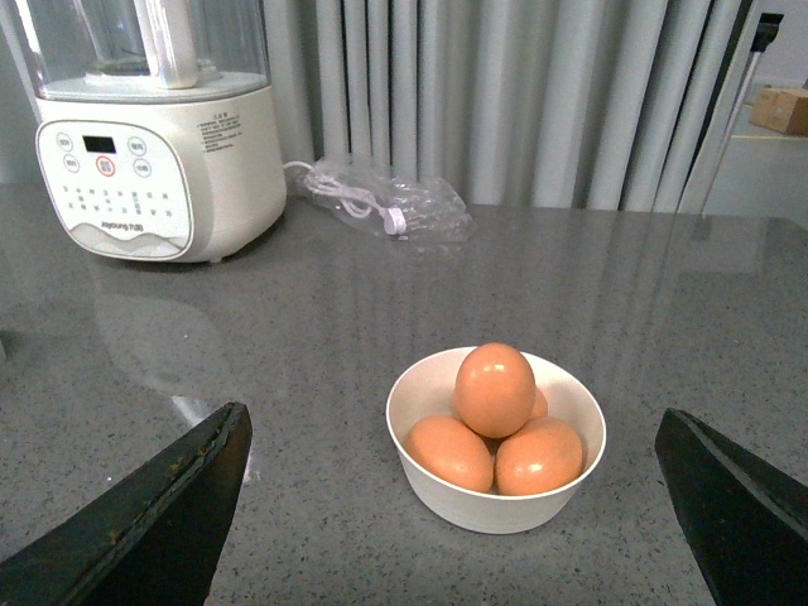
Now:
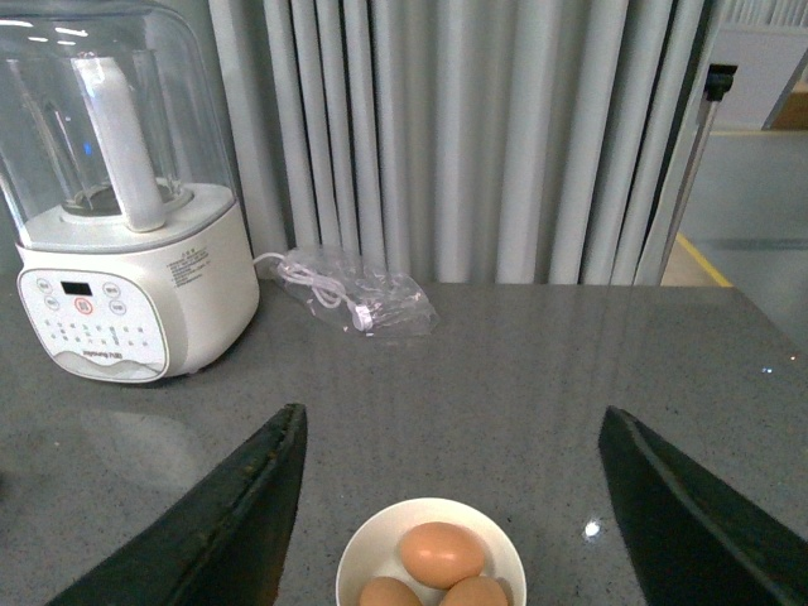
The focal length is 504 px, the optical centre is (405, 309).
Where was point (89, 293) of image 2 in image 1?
[112, 150]
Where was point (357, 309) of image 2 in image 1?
[390, 212]
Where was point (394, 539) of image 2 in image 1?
[445, 382]
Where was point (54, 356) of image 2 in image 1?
[70, 230]
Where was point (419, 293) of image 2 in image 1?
[456, 199]
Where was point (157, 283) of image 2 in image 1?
[186, 143]
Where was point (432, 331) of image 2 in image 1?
[468, 240]
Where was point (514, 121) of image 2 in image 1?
[563, 25]
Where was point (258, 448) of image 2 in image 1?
on the gripper
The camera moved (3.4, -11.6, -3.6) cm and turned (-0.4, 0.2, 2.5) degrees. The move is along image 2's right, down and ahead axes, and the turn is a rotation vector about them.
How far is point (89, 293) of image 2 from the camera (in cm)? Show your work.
In image 1: (112, 150)
Lens distortion: small
Without the rotation = (112, 150) rotated by (0.4, -0.2, -2.5) degrees = (102, 159)
Shift in y = 159 − 293 = -134 px
Pixels from centre = 159 − 309 = -150 px
Depth = (focal length × move down − pixels from centre × move ahead) ÷ shift = (504 × (-11.6) − (-150) × (-3.6)) ÷ (-134) = (-5846.4 − 540) ÷ (-134) = -6386.4 ÷ (-134) = 47.7 cm
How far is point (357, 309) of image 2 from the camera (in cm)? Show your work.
In image 1: (390, 212)
Lens distortion: small
Without the rotation = (390, 212) rotated by (0.4, -0.2, -2.5) degrees = (384, 209)
Shift in y = 209 − 309 = -100 px
Pixels from centre = 209 − 309 = -100 px
Depth = (focal length × move down − pixels from centre × move ahead) ÷ shift = (504 × (-11.6) − (-100) × (-3.6)) ÷ (-100) = (-5846.4 − 360) ÷ (-100) = -6206.4 ÷ (-100) = 62.1 cm
